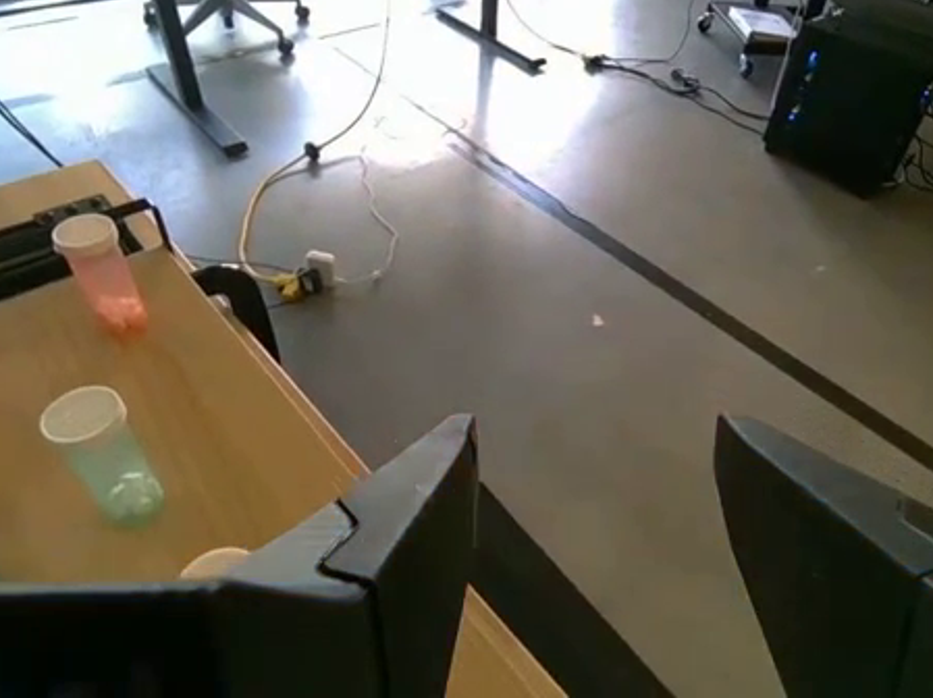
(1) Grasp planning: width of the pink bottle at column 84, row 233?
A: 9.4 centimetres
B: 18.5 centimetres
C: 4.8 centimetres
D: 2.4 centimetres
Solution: D
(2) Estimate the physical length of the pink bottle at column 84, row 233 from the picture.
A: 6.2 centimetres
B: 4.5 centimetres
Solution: A
